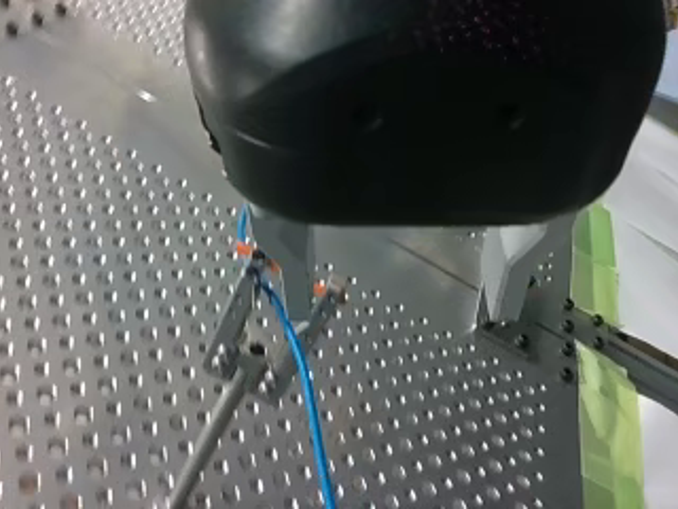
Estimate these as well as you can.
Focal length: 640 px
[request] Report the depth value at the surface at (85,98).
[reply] 48.7 centimeters
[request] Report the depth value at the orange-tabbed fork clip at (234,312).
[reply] 21.4 centimeters
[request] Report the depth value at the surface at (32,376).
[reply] 31.7 centimeters
